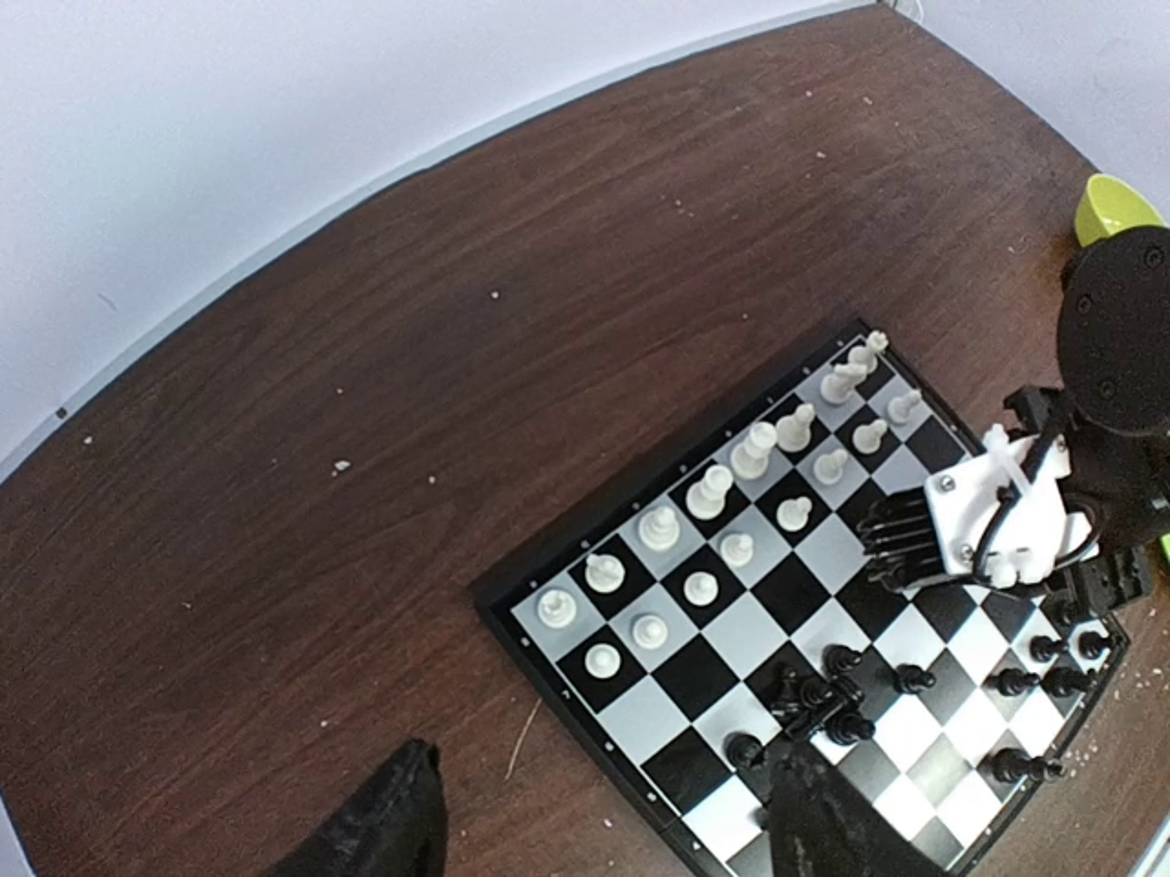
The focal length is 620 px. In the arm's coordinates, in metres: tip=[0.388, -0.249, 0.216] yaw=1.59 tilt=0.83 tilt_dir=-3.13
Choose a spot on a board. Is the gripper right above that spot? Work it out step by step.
Board: pixel (695, 682)
Going straight down, the gripper lands at: (601, 730)
Offset right in the picture ~ 0.044 m
Offset up in the picture ~ 0.023 m
Picture right, in the arm's axes = (cos(yaw), sin(yaw)) = (cos(1.59), sin(1.59)) = (-0.019, 1.000)
Picture up, in the arm's axes = (-sin(yaw), cos(yaw)) = (-1.000, -0.019)
Move = offset right * picture right + offset up * picture up = 0.044 * (-0.019, 1.000) + 0.023 * (-1.000, -0.019) = (-0.024, 0.044) m
Goal = tip + move = (0.388, -0.249) + (-0.024, 0.044) = (0.364, -0.205) m
Length of the move = sqrt((-0.024)**2 + 0.044**2) = 0.050 m
Lined up (within 0.02 m)? 0.050 >= 0.02, so no
